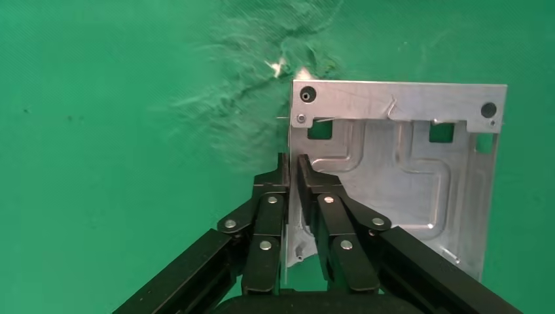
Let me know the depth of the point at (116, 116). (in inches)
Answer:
7
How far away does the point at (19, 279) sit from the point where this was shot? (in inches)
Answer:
7
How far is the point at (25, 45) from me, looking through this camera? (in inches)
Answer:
7
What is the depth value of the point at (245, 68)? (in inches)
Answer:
7
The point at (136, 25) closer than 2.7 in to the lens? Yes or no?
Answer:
No.
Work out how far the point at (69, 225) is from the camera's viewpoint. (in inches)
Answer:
7
